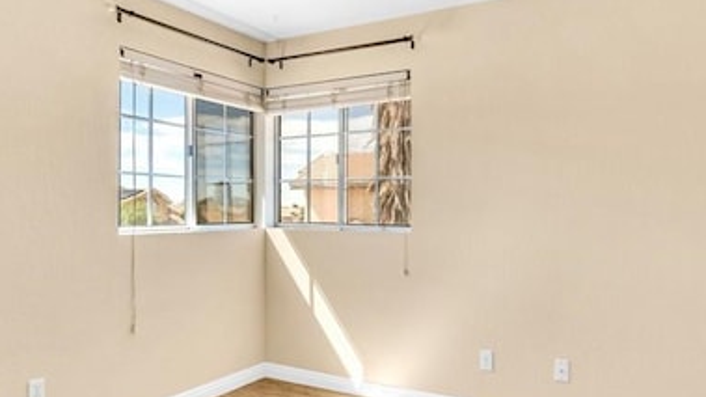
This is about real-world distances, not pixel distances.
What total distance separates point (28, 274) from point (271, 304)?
1706 mm

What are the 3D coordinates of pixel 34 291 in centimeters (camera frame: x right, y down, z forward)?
(-148, 44, 271)

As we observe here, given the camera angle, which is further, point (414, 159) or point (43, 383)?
point (414, 159)

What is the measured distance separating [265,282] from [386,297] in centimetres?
99

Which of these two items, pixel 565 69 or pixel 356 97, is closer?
pixel 565 69

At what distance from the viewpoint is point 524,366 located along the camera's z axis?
307 centimetres

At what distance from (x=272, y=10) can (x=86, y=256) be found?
1757 millimetres

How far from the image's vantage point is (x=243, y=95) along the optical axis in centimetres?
390

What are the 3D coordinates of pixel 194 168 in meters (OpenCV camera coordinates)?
(-0.99, -0.18, 3.64)

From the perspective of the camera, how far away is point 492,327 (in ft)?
10.4

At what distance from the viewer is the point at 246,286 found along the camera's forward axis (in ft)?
12.9

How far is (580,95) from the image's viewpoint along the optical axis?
2.94m

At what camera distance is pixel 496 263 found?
3.17 m

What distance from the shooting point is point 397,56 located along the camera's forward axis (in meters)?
3.55

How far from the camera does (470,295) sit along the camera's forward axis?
3265 mm

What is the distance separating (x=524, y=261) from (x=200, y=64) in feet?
7.49

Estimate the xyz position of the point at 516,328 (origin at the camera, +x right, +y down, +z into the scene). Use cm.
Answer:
(92, 73, 310)

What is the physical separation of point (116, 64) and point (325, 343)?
2129mm

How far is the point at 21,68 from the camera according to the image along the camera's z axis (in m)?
2.68

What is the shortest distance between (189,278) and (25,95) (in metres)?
1.35

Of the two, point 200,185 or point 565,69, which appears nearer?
point 565,69
